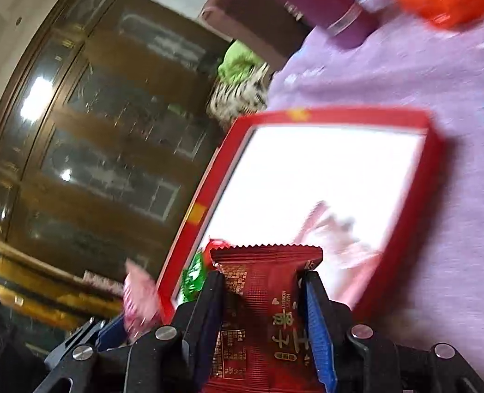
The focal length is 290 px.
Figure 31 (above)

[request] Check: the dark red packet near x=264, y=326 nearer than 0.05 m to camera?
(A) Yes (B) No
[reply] B
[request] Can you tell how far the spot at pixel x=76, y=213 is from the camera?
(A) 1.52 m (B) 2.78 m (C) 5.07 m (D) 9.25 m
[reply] B
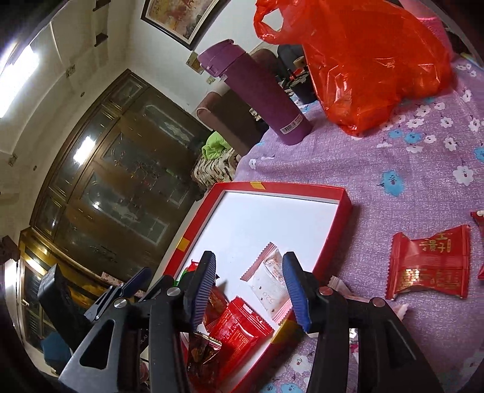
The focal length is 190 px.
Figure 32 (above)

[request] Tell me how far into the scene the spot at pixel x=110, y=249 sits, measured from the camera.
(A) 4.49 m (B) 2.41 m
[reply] B
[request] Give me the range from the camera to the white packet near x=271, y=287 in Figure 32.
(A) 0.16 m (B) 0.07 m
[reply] A
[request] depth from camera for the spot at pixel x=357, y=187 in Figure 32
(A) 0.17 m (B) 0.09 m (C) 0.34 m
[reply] A
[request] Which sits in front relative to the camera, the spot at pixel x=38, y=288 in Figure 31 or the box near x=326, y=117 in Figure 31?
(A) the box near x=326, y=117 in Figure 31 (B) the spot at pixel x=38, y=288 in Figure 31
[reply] A
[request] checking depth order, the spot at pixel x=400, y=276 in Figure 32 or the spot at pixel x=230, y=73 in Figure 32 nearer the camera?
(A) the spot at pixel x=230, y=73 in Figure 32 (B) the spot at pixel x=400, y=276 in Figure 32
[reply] B
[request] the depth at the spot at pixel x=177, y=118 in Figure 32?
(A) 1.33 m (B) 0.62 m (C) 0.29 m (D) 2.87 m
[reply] D
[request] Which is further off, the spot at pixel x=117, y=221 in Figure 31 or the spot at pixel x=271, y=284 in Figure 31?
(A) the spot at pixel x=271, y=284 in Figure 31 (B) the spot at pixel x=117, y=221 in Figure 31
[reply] B
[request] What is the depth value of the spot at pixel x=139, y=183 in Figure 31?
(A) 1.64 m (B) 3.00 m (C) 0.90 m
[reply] B
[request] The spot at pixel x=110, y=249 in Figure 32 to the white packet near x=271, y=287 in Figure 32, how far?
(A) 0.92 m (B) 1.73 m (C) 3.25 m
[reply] C
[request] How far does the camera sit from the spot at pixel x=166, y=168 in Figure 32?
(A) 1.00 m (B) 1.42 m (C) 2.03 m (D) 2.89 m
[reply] D
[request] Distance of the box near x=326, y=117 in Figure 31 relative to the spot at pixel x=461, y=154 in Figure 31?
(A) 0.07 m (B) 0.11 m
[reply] B
